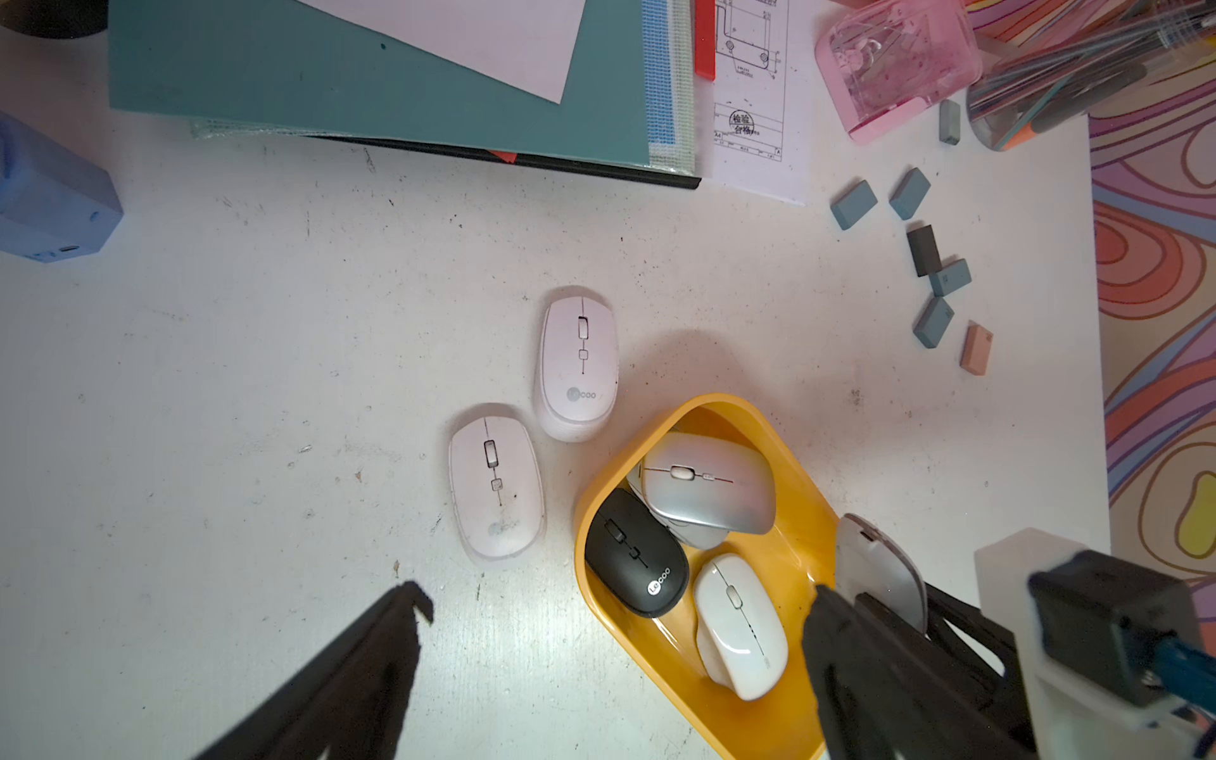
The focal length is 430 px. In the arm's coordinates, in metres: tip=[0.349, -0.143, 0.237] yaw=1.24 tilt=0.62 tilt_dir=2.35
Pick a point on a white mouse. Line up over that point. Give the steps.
White mouse: at (741, 634)
Spot straight below the gripper: (518, 479)
Gap right in the picture ≈ 0.168 m
Gap up in the picture ≈ -0.117 m
Picture right, in the arm's axes = (cos(yaw), sin(yaw)) = (cos(1.24), sin(1.24)) = (0.325, 0.946)
Picture up, in the arm's axes = (-sin(yaw), cos(yaw)) = (-0.946, 0.325)
Move = gap right × picture right + gap up × picture up = 0.168 × (0.325, 0.946) + (-0.117) × (-0.946, 0.325) = (0.165, 0.121) m
Goal = tip + move = (0.349, -0.143) + (0.165, 0.121) = (0.514, -0.022) m
Distance to move = √(0.165² + 0.121²) = 0.205 m
Lined up before moving (within 0.02 m)? 0.205 ≥ 0.02, so no
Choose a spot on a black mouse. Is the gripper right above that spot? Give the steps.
Black mouse: at (635, 555)
Spot straight below the gripper: (518, 479)
Gap right in the picture ≈ 0.083 m
Gap up in the picture ≈ -0.054 m
Picture right, in the arm's axes = (cos(yaw), sin(yaw)) = (cos(1.24), sin(1.24)) = (0.325, 0.946)
Picture up, in the arm's axes = (-sin(yaw), cos(yaw)) = (-0.946, 0.325)
Move = gap right × picture right + gap up × picture up = 0.083 × (0.325, 0.946) + (-0.054) × (-0.946, 0.325) = (0.078, 0.061) m
Goal = tip + move = (0.349, -0.143) + (0.078, 0.061) = (0.427, -0.082) m
Distance to move = √(0.078² + 0.061²) = 0.099 m
Lined up (within 0.02 m)? 0.099 ≥ 0.02, so no
